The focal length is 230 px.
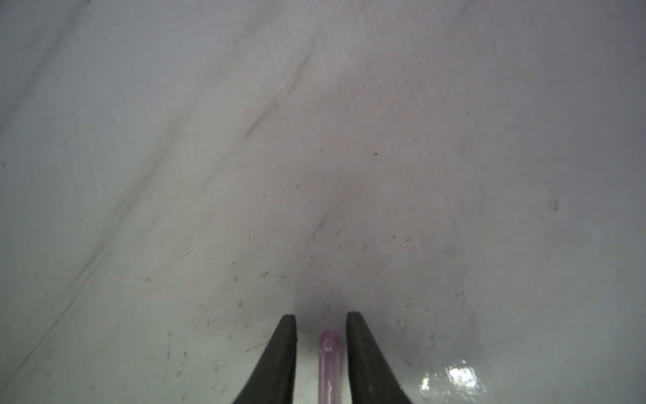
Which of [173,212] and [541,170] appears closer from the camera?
[541,170]

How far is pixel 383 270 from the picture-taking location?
0.097 meters

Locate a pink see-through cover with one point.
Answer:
[329,363]

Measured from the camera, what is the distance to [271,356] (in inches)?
2.77

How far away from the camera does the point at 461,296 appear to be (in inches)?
3.61

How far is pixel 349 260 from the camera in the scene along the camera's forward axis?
0.324ft

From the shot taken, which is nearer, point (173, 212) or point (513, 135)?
point (513, 135)

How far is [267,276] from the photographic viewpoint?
10.4cm

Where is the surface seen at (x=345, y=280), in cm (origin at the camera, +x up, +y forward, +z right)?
(-3.4, 9.9, 1.2)

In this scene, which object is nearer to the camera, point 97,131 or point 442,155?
point 442,155

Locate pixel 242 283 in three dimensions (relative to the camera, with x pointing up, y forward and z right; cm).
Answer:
(-3.7, 10.5, -3.6)

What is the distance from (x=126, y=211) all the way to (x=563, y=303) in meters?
0.195

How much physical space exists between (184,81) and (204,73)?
0.036 feet

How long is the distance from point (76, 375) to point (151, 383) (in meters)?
0.044

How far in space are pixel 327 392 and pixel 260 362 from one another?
4.6 centimetres

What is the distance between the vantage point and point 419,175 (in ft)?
0.311

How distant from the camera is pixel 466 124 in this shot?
92 millimetres

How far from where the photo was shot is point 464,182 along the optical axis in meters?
0.092
